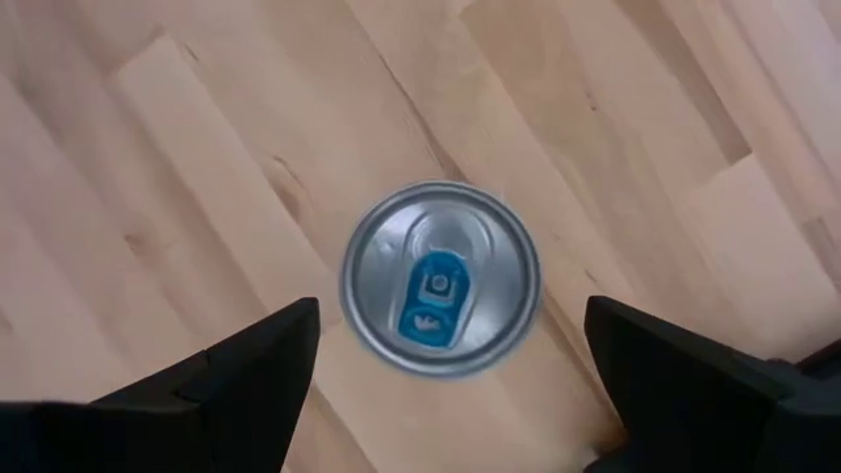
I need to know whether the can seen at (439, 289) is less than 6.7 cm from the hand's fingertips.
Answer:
no
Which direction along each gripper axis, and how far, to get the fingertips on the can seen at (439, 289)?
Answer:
right by 0.3 cm, down by 5.8 cm, forward by 12.4 cm
